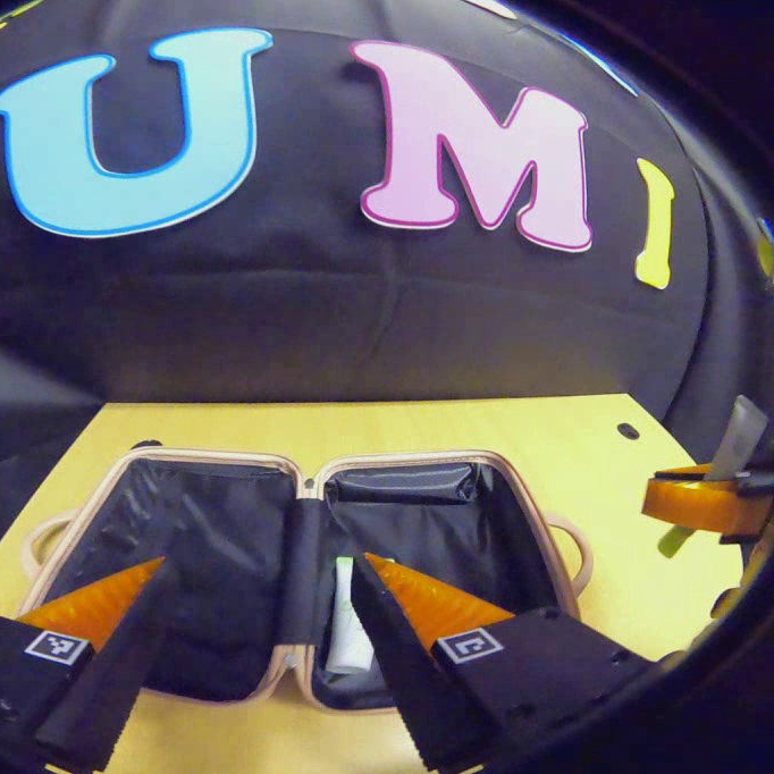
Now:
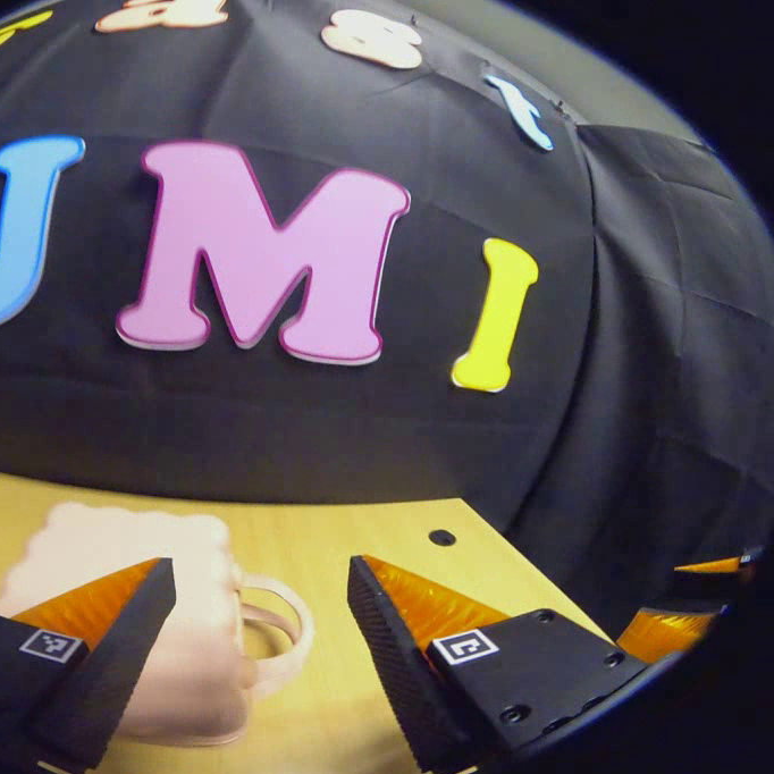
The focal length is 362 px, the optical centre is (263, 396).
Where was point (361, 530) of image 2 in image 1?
[565, 422]
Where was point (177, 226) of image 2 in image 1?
[411, 112]
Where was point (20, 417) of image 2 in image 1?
[235, 320]
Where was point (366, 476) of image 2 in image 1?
[566, 363]
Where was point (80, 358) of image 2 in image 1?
[316, 246]
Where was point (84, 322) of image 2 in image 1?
[321, 208]
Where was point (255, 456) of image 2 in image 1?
[483, 343]
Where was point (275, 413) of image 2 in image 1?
[505, 299]
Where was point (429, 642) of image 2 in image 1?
on the gripper
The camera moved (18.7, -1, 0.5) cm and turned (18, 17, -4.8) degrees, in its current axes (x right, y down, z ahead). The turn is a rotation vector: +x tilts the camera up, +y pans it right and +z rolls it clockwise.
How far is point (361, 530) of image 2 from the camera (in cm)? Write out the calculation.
Match in image 1: (565, 422)
Lens distortion: too large to triangulate
Depth by eye ~ 55.6 cm
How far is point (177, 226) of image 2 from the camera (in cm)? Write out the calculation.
Match in image 1: (411, 112)
Lens distortion: too large to triangulate
Depth by eye ~ 37.2 cm
